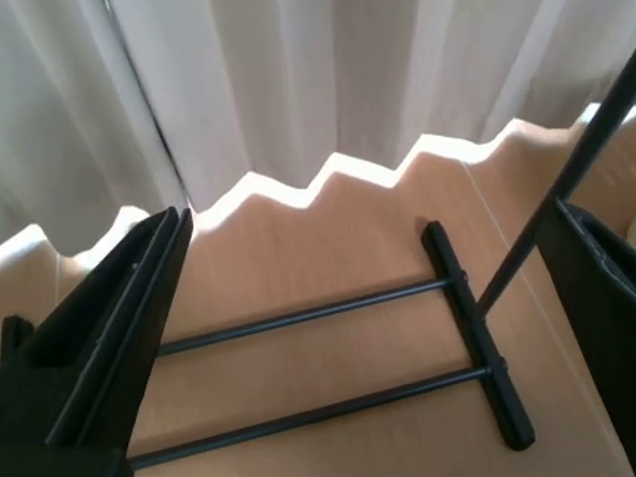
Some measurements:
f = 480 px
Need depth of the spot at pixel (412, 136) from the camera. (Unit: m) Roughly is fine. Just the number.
0.96
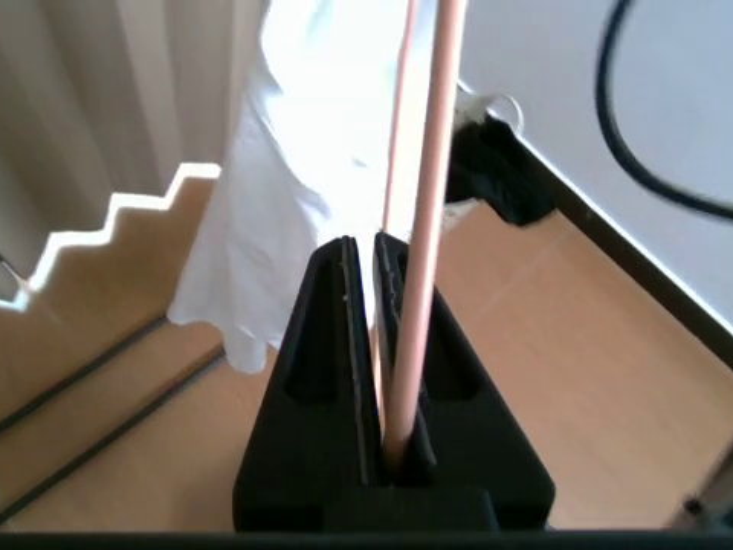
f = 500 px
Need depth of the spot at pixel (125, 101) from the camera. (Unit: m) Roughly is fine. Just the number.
0.97
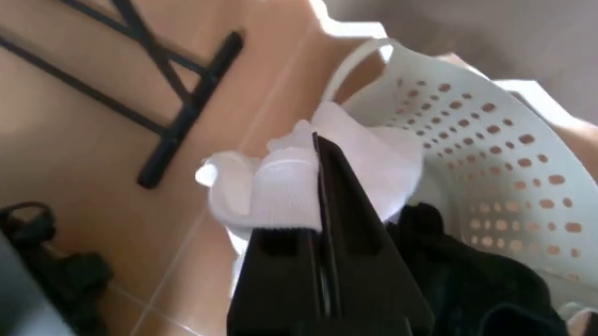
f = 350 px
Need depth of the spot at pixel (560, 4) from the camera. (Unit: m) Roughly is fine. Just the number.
0.57
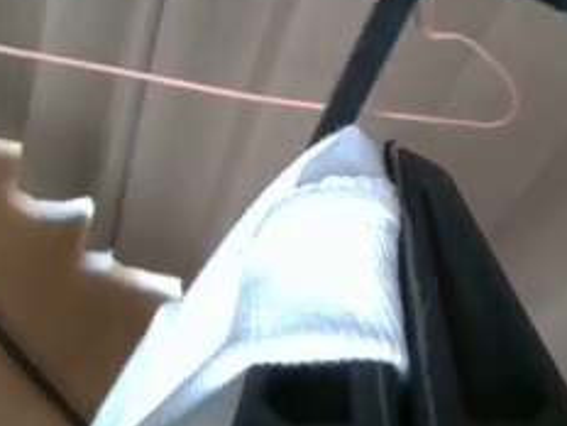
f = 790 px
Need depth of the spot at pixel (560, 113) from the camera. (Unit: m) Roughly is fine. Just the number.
0.82
